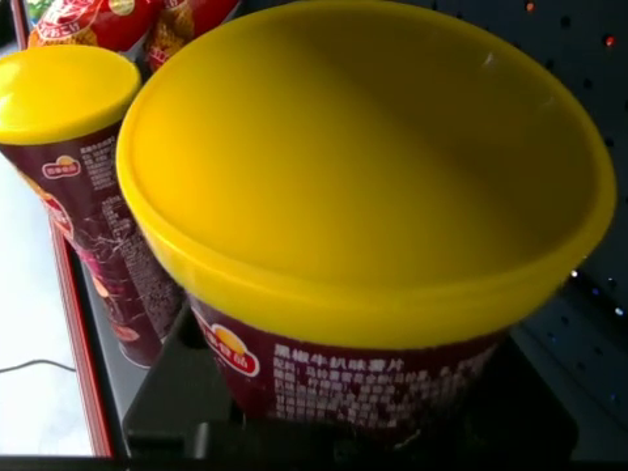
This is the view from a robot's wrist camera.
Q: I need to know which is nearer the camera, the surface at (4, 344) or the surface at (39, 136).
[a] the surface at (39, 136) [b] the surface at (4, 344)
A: [a]
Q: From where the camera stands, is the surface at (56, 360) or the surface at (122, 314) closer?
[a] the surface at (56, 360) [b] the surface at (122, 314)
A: [b]
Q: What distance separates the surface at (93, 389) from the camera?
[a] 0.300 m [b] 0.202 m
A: [a]
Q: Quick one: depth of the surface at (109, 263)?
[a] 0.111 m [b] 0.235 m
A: [b]
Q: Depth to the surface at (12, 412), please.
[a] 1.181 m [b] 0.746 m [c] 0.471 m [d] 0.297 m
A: [a]
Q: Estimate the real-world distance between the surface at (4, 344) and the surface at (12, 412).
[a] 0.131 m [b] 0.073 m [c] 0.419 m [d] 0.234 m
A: [d]
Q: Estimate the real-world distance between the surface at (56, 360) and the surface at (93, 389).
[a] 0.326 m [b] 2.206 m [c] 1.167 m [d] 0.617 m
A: [c]
